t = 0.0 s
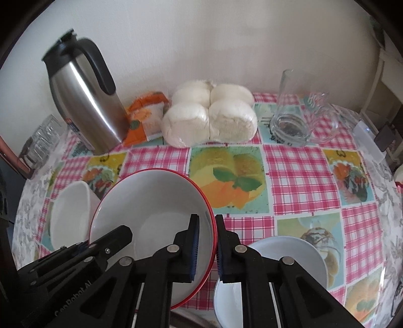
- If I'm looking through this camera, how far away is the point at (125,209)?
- Maybe 0.142 meters.
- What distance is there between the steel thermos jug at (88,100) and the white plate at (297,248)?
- About 0.363 meters apart.
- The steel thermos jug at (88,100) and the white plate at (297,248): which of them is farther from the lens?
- That would be the steel thermos jug.
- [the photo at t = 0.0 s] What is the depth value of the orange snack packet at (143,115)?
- About 0.255 meters.
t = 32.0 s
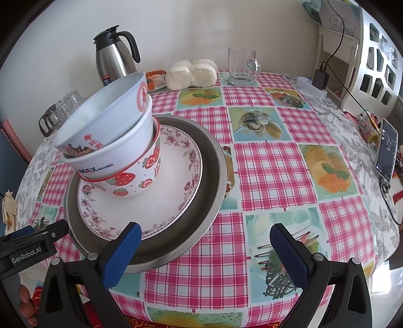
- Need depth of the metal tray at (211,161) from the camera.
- 0.177 meters or so.
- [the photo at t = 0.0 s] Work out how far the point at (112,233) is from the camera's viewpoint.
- The camera is 0.111 meters from the point at (112,233).
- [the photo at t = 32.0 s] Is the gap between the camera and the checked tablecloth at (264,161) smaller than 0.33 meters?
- yes
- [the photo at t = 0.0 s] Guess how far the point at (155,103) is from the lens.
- It's 0.287 meters away.
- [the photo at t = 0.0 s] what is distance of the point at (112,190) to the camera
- Roughly 0.128 meters from the viewpoint.
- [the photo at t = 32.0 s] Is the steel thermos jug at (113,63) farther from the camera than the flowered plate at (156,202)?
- yes
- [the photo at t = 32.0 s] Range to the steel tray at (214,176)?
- That's 0.165 meters.
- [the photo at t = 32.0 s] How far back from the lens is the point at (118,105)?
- 0.087 meters from the camera.
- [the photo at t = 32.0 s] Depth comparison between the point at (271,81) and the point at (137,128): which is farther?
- It would be the point at (271,81).
